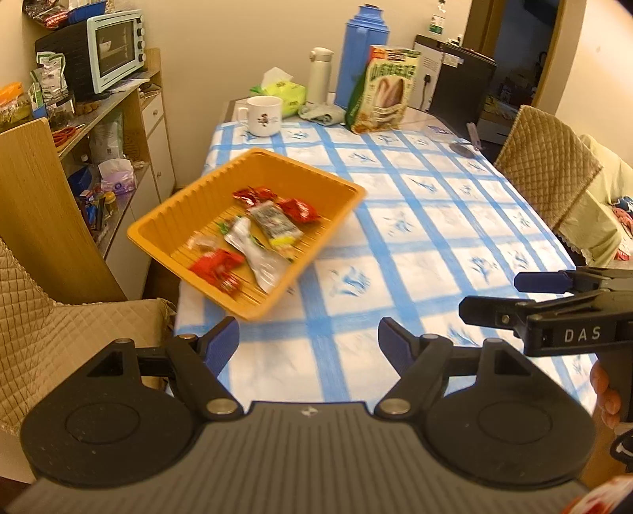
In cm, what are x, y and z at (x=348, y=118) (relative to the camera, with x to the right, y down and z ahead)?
(10.4, -34.8, 72.1)

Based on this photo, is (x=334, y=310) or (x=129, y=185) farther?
(x=129, y=185)

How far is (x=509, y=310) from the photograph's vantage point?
14.4 cm

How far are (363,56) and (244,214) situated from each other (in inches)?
22.00

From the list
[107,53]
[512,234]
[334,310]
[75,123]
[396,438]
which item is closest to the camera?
[396,438]

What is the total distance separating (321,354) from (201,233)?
248mm

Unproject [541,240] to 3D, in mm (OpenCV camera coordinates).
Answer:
(532, -22, 519)

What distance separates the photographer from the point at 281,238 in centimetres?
40.1

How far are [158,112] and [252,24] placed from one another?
0.585m

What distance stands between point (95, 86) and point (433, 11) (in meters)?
1.468

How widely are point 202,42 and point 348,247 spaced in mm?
1251

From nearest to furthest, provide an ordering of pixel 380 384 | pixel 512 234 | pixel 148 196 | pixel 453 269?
pixel 380 384, pixel 453 269, pixel 512 234, pixel 148 196

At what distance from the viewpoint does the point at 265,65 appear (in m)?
1.184

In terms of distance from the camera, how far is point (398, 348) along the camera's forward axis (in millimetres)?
109

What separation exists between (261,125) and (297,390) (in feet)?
1.850

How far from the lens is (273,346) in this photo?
31.6cm

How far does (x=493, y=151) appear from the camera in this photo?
2852mm

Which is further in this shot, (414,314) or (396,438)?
(414,314)

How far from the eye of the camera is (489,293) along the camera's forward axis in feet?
1.308

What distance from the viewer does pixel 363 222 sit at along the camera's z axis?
1.566ft

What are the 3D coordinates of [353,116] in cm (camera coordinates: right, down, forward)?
(11.3, -34.1, 69.7)

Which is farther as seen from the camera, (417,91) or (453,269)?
(417,91)

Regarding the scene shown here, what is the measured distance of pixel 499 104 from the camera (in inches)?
117.54
